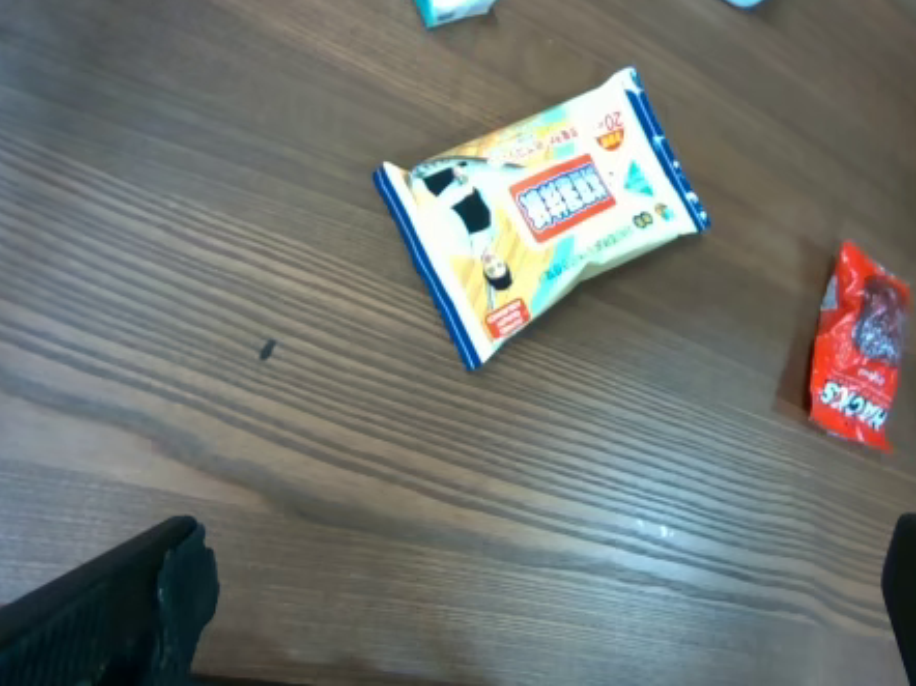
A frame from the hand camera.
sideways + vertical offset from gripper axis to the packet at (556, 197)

0.3 cm to the right and 5.7 cm down.

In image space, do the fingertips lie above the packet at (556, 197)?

Nope.

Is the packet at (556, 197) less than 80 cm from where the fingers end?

Yep.

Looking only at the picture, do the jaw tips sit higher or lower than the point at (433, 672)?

Higher.

